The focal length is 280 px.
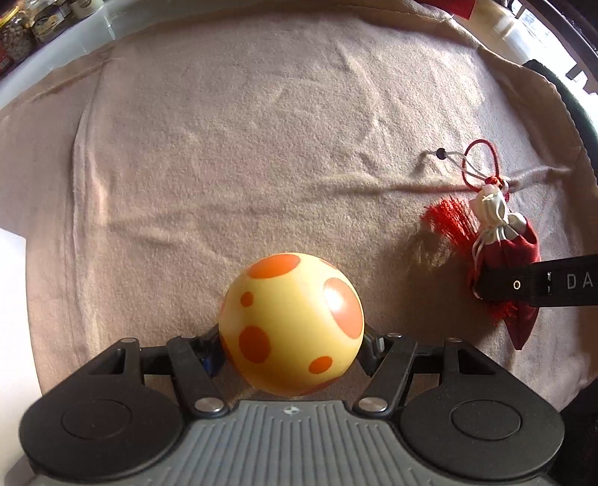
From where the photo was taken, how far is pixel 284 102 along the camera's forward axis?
7.82 inches

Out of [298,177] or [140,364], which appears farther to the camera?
[298,177]

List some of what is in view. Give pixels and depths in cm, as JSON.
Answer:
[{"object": "pouch", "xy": [504, 261], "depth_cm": 12.1}, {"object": "beige cloth", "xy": [261, 131], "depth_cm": 19.1}]

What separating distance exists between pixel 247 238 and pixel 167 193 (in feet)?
0.220

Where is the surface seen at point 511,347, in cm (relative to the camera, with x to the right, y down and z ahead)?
(18.5, 7.7, 17.1)

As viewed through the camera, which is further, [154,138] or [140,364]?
[154,138]

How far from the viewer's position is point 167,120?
7.43 inches

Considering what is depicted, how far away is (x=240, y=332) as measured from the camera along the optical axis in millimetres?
96

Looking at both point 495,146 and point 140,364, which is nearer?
point 140,364

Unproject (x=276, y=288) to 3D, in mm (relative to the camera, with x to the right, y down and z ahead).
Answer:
(-6, 11, 95)

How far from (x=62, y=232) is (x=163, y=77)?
164 millimetres

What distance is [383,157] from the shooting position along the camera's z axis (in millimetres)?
195

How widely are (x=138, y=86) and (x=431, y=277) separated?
0.302 metres

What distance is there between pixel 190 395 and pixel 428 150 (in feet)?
0.762

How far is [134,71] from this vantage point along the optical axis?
20.1cm

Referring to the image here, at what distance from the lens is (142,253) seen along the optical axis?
167mm

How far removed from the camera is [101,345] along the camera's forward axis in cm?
15.2

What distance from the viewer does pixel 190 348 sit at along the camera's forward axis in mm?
89
